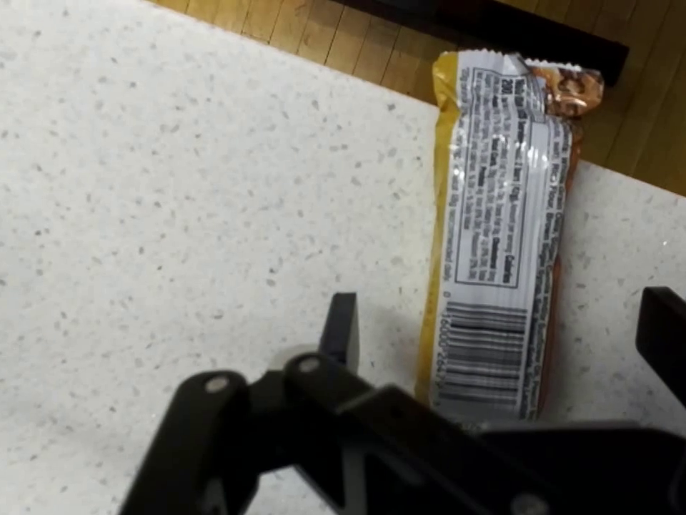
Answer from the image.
1. Would the barcode appear on the left or right if this photo were shown mirrored?
left
2. Should a person facing the camera turn left to look at the snack-bar packet at pixel (x=511, y=99)?
yes
3. For the barcode to be deleted by the crop, which half of the frame should be trimmed off, right or left?
right
